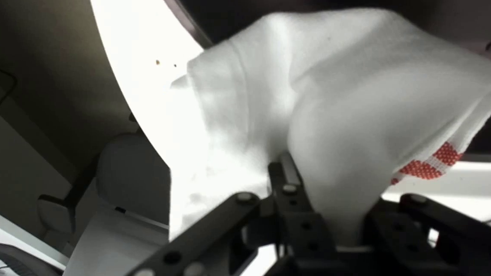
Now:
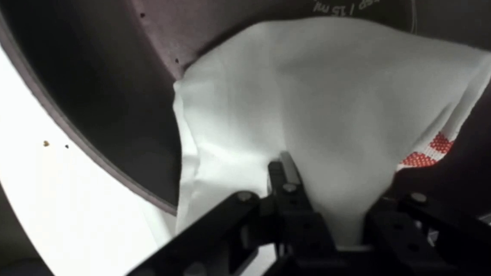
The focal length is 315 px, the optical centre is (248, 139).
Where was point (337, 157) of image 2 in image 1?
[448, 120]
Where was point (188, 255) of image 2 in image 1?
on the gripper
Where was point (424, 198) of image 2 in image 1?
on the gripper
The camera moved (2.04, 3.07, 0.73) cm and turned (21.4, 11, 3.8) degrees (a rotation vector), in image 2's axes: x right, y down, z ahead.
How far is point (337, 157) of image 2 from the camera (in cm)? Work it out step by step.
In image 1: (448, 120)
Lens distortion: small
Corrected for the turn = (448, 120) rotated by (-21.4, -11, -3.8) degrees = (379, 226)
Shift in y = 226 − 157 = 69 px
Pixels from centre = 226 − 139 = 87 px
Depth = (focal length × move down − pixels from centre × move ahead) / shift = (315 × 3.07 − 87 × 0.73) / 69 = (967.05 − 63.51) / 69 = 903.54 / 69 = 13.1 cm
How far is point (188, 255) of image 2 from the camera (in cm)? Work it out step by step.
In image 1: it moves with the camera, so can't triangulate
Depth ≈ 8.9 cm
